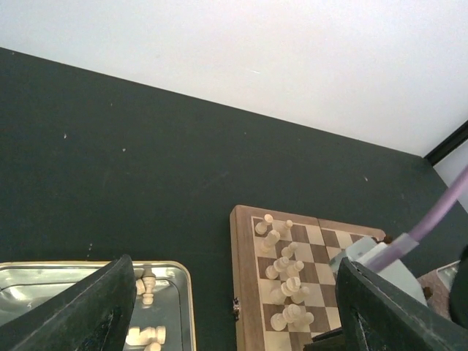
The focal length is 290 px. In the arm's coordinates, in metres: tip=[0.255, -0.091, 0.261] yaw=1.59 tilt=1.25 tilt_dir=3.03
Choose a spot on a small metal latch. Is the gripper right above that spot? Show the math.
Small metal latch: at (236, 303)
Spot straight below the gripper: below the image
Gap right in the image ≈ 0.093 m
Gap up in the image ≈ 0.088 m
Image right, in the arm's axes = (cos(yaw), sin(yaw)) = (cos(1.59), sin(1.59)) = (-0.019, 1.000)
Image up, in the arm's axes = (-sin(yaw), cos(yaw)) = (-1.000, -0.019)
Move = gap right × image right + gap up × image up = 0.093 × (-0.019, 1.000) + 0.088 × (-1.000, -0.019) = (-0.090, 0.091) m
New position = tip + move = (0.255, -0.091) + (-0.090, 0.091) = (0.165, 0.000) m
Length of the move = √((-0.090)² + 0.091²) = 0.128 m
Lined up (within 0.02 m)? 0.128 ≥ 0.02, so no
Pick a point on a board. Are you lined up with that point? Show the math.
Board: at (320, 239)
Spot straight below the gripper: below the image
Gap right in the image ≈ 0.225 m
Gap up in the image ≈ 0.201 m
Image right, in the arm's axes = (cos(yaw), sin(yaw)) = (cos(1.59), sin(1.59)) = (-0.019, 1.000)
Image up, in the arm's axes = (-sin(yaw), cos(yaw)) = (-1.000, -0.019)
Move = gap right × image right + gap up × image up = 0.225 × (-0.019, 1.000) + 0.201 × (-1.000, -0.019) = (-0.205, 0.221) m
New position = tip + move = (0.255, -0.091) + (-0.205, 0.221) = (0.050, 0.130) m
Length of the move = √((-0.205)² + 0.221²) = 0.301 m
Lined up (within 0.02 m)? 0.301 ≥ 0.02, so no
